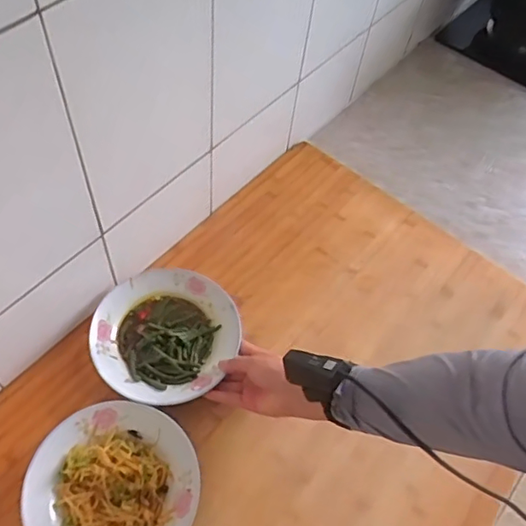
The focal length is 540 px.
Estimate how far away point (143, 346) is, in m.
0.718
